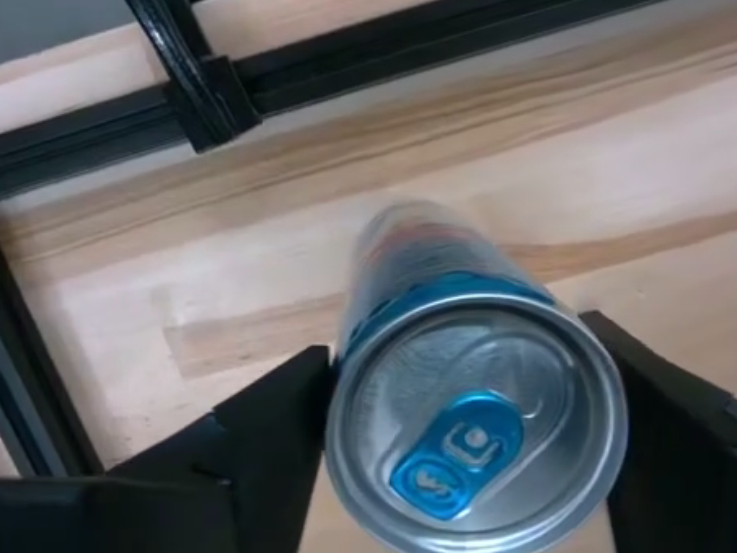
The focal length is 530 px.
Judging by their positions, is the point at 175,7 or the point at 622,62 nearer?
the point at 175,7

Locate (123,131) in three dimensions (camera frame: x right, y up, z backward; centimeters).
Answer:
(-8.5, 5.0, -18.7)

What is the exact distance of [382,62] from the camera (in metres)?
0.183

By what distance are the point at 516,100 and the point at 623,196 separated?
0.058 m

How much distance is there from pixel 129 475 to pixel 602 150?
0.197 meters

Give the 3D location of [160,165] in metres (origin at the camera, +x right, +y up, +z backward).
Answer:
(-0.080, 0.043, -0.208)

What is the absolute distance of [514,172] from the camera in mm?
204

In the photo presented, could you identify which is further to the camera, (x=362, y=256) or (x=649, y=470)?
(x=362, y=256)

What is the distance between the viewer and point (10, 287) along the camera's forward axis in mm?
218

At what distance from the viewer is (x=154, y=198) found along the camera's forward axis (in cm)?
21.1

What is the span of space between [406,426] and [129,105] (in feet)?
0.502

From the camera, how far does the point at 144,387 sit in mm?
232

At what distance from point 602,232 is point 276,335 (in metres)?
0.141

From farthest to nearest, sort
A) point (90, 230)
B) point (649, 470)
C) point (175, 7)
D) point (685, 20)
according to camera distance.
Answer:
point (90, 230) → point (685, 20) → point (175, 7) → point (649, 470)

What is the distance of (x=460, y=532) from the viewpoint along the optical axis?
9.3cm

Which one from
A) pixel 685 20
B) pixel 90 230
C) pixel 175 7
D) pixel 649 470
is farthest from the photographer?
pixel 90 230

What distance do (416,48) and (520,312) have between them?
0.128 metres

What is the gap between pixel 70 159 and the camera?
191 mm

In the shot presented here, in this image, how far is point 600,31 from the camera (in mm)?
190

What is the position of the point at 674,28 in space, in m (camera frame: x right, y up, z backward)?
(0.114, 0.092, -0.189)

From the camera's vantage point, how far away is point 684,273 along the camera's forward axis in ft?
0.696

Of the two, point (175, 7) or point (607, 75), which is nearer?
point (175, 7)

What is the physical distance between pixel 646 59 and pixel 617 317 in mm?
102
